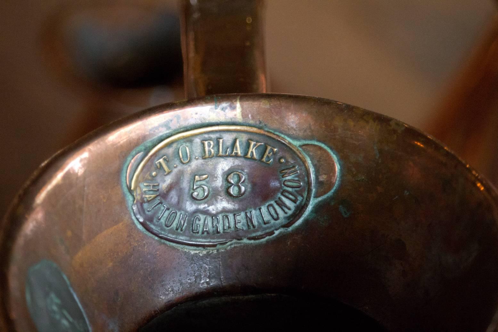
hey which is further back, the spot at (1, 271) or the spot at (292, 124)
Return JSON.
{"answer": "spot at (292, 124)"}

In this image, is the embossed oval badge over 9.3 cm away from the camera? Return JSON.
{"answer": true}

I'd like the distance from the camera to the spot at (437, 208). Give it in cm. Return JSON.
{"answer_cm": 17.4}

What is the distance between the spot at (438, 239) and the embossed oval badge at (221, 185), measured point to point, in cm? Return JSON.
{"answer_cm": 5.3}

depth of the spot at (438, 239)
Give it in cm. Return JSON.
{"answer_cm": 17.4}

